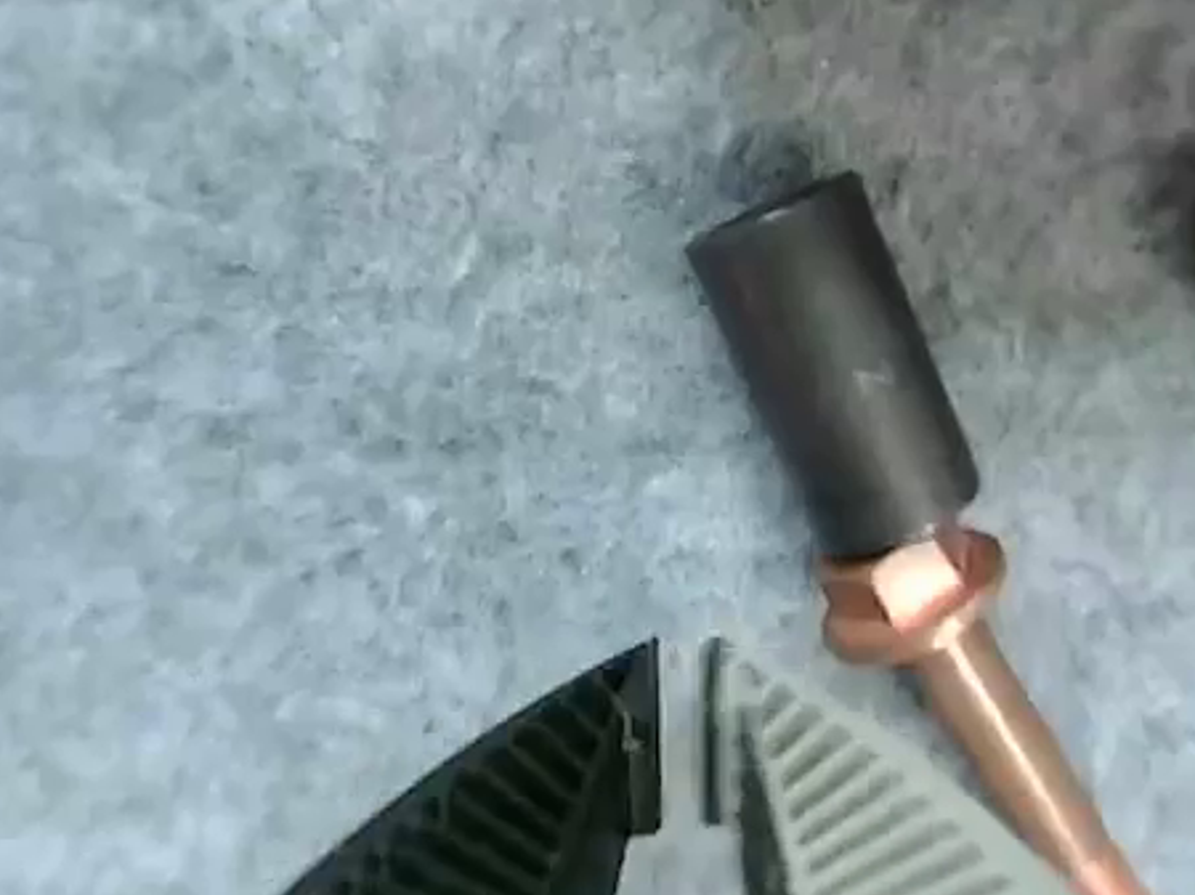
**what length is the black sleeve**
3.5 cm

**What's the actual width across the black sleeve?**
1.8 cm

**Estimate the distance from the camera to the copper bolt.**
12.9 cm

